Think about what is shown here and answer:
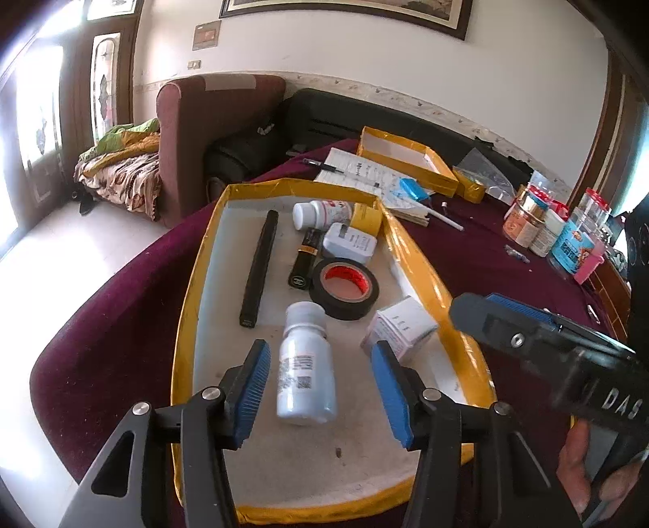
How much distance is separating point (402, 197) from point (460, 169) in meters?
1.101

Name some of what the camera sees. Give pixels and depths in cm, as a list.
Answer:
- yellow-rimmed tray (191,284): 14.6 cm

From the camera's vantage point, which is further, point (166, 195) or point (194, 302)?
point (166, 195)

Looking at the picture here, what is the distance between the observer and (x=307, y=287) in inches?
8.40

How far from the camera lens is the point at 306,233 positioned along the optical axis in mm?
248

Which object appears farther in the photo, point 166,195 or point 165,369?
point 166,195

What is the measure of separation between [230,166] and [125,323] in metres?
1.191

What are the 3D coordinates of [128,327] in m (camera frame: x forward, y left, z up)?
(0.149, 0.150, -0.037)

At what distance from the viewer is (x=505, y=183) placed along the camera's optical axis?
1045mm

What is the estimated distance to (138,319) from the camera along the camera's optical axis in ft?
0.515

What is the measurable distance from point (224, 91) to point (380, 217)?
126.9cm

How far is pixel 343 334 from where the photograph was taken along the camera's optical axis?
0.636ft

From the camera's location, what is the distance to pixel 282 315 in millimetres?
193

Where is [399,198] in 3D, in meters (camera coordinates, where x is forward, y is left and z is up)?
(0.399, -0.136, 0.141)

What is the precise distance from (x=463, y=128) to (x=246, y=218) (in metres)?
1.717

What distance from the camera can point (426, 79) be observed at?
3.697 feet

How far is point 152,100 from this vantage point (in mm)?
1713

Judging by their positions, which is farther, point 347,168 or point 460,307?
point 347,168
